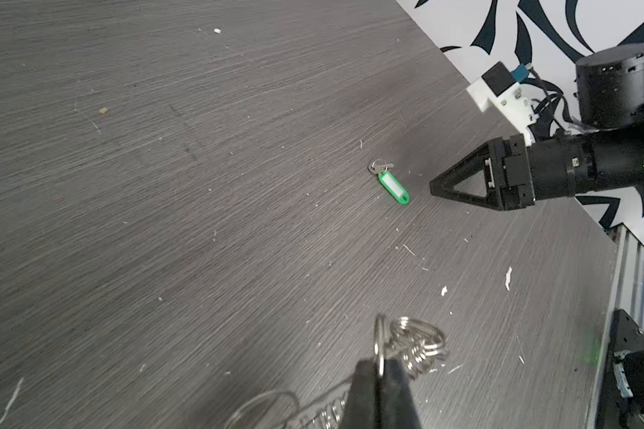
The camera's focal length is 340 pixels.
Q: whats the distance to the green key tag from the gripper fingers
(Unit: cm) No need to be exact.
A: Around 34 cm.
